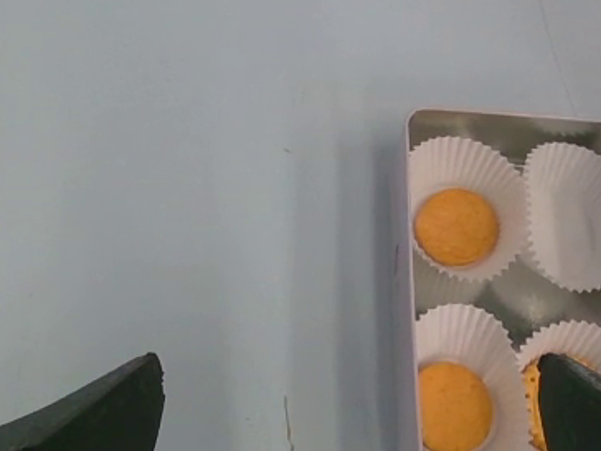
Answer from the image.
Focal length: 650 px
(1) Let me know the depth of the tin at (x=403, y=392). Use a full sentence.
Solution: The camera sees the tin at (x=403, y=392) at a depth of 0.28 m.
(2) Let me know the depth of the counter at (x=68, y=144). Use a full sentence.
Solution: The camera sees the counter at (x=68, y=144) at a depth of 0.35 m.
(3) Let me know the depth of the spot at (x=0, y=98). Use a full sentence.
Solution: The camera sees the spot at (x=0, y=98) at a depth of 0.36 m.
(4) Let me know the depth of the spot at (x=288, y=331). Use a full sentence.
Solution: The camera sees the spot at (x=288, y=331) at a depth of 0.31 m.
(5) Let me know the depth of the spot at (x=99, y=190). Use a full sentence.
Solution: The camera sees the spot at (x=99, y=190) at a depth of 0.34 m.
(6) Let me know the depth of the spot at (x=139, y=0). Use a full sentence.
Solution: The camera sees the spot at (x=139, y=0) at a depth of 0.40 m.
